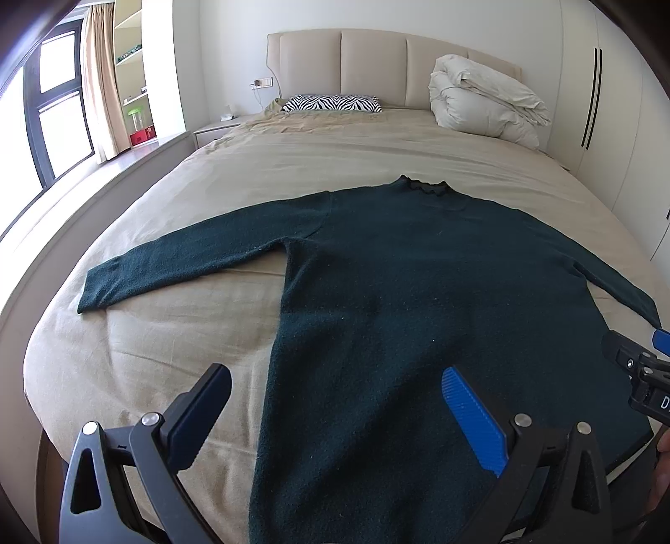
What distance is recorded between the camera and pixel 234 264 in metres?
0.319

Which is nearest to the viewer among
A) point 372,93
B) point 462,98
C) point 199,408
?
point 199,408

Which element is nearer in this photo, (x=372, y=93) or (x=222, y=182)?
(x=222, y=182)

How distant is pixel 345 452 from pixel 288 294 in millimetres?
174

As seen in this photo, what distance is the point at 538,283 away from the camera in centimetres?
29.7

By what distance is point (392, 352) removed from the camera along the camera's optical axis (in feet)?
0.767

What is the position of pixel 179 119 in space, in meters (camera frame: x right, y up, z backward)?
(-1.292, 1.409, -1.472)

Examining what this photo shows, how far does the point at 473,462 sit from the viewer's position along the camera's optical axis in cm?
15.7

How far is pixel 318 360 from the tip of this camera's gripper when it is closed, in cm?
10.2

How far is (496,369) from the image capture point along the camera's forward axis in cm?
21.7

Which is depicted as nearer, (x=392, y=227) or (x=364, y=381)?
(x=364, y=381)

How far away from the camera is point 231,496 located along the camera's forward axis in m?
0.146

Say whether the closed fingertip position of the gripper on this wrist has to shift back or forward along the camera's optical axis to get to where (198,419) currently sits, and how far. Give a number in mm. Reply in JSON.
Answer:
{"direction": "back", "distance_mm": 56}

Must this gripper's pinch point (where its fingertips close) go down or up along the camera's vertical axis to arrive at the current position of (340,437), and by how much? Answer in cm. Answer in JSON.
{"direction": "down", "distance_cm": 8.0}

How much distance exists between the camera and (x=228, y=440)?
0.182 m

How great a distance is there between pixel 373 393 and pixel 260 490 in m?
0.125

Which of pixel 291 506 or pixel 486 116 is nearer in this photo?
pixel 291 506

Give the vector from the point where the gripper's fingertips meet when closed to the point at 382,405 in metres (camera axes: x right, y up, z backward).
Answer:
(0.040, -0.062, -0.068)

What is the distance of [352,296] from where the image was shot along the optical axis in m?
0.286

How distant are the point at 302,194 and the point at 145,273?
0.316 metres

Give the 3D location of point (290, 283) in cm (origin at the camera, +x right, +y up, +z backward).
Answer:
(-5.2, 0.7, -29.3)

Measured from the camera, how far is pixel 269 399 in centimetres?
19.6

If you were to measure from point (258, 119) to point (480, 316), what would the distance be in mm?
1505

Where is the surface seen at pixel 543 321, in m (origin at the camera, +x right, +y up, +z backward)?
(0.274, -0.041, -0.254)

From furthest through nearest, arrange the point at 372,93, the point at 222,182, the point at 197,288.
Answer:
the point at 372,93
the point at 222,182
the point at 197,288

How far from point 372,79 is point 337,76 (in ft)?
0.829

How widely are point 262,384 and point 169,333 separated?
134 millimetres
